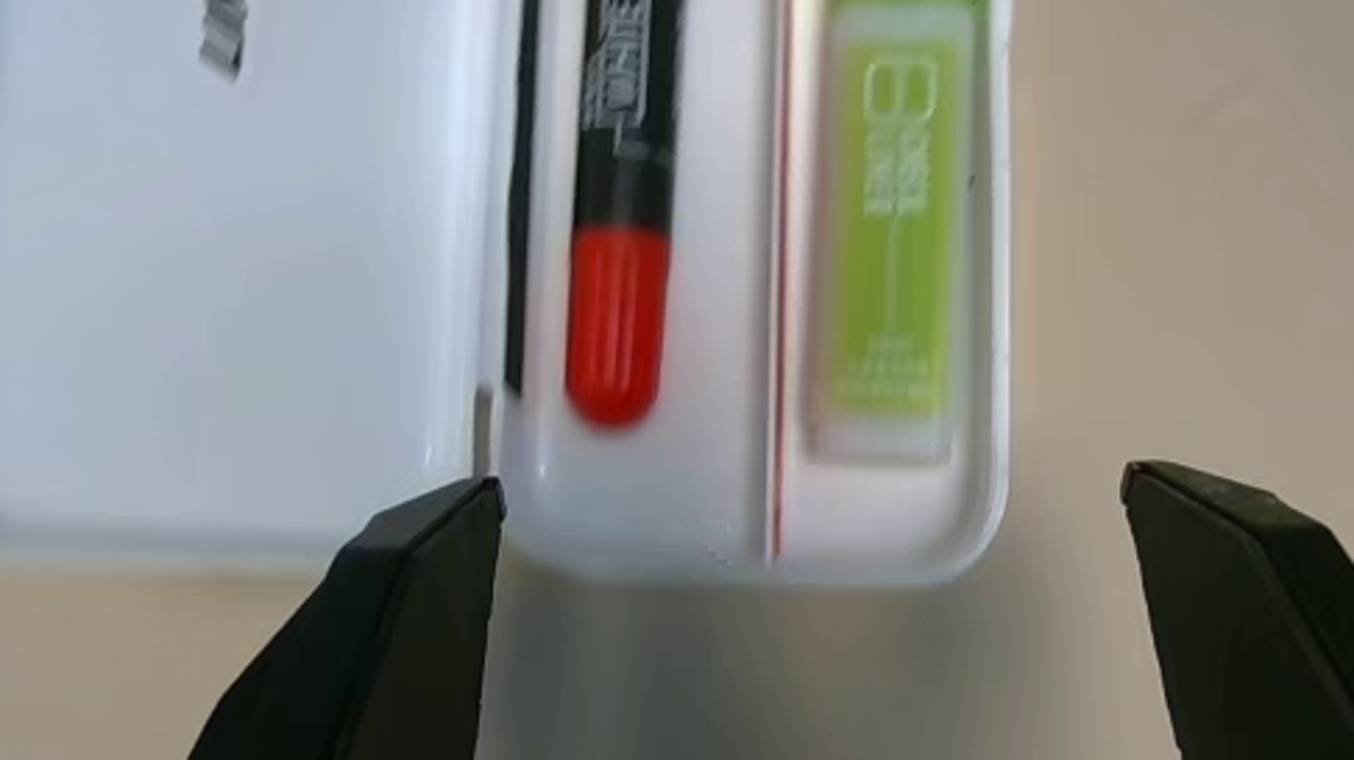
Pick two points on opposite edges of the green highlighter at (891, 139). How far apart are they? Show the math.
Real span ≈ 2.5 cm
Endpoints: (824, 136), (972, 143)
Apparent span = √((972 - 824)² + (143 - 136)²) = 148 px
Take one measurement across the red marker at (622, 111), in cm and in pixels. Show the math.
Real span ≈ 1.6 cm
Endpoints: (582, 109), (674, 114)
Apparent span = √((674 - 582)² + (114 - 109)²) = 92 px
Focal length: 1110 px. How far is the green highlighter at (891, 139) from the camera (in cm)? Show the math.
Depth = focal length × real span / apparent span = 1110 × 2.5 / 148 = 18.8 cm
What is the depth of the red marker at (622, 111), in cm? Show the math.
Depth = focal length × real span / apparent span = 1110 × 1.6 / 92 = 19.3 cm
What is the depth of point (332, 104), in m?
0.173
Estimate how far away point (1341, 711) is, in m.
0.079
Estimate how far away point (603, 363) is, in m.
0.185
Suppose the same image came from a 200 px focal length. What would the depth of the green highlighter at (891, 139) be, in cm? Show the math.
Depth = focal length × real span / apparent span = 200 × 2.5 / 148 = 3.4 cm
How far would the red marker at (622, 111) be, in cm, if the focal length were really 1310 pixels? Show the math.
Depth = focal length × real span / apparent span = 1310 × 1.6 / 92 = 22.8 cm
